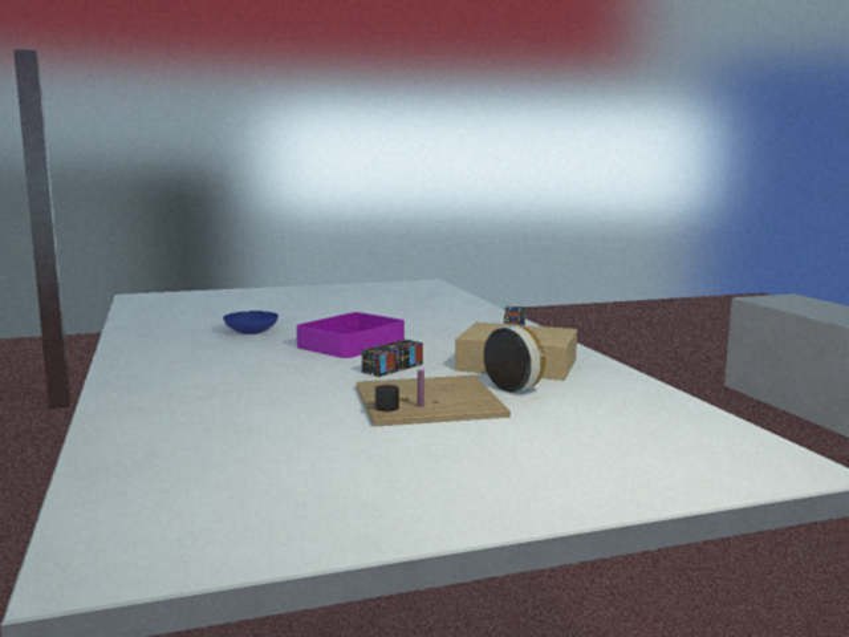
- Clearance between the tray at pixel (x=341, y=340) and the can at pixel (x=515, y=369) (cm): 23.3
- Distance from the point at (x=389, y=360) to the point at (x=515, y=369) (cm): 19.2
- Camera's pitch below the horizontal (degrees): 12
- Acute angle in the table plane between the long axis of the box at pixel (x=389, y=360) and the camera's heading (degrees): 42
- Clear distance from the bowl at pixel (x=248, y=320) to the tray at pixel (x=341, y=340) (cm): 8.9
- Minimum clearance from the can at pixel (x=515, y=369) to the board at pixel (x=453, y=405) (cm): 1.2
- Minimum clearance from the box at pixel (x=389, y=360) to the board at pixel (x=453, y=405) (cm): 4.0
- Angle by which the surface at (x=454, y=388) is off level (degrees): 0
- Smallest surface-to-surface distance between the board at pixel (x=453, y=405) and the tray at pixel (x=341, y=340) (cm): 15.3
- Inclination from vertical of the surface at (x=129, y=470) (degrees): 90
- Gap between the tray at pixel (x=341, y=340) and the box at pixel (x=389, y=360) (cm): 7.1
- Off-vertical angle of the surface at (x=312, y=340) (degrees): 0
